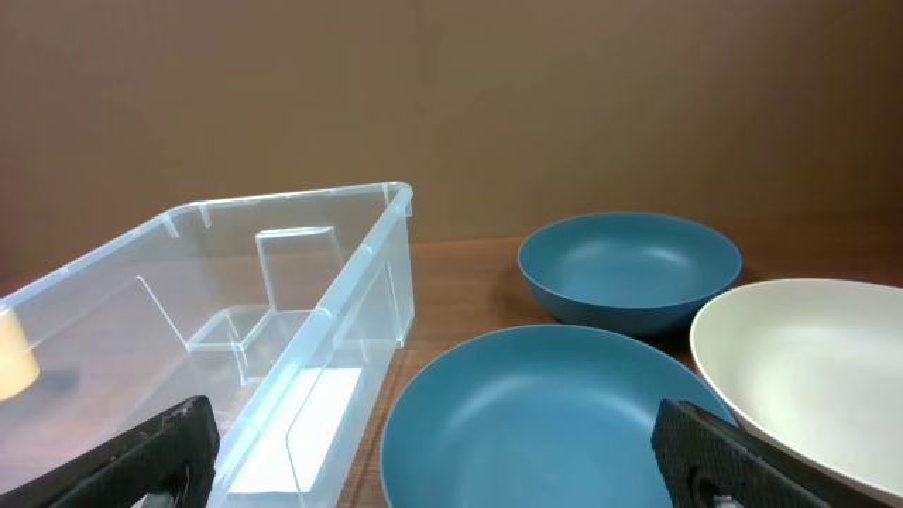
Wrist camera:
Q: Determine how far the end effector tips are from the blue bowl at (625, 268).
A: About 44.7 cm.
Q: In which lateral direction, left or right, does the white bowl at (795, 337) sit relative to the gripper?
A: Right.
Q: The white bowl at (795, 337) — how far ahead of the fingertips along the approach axis?
A: About 22.3 cm.
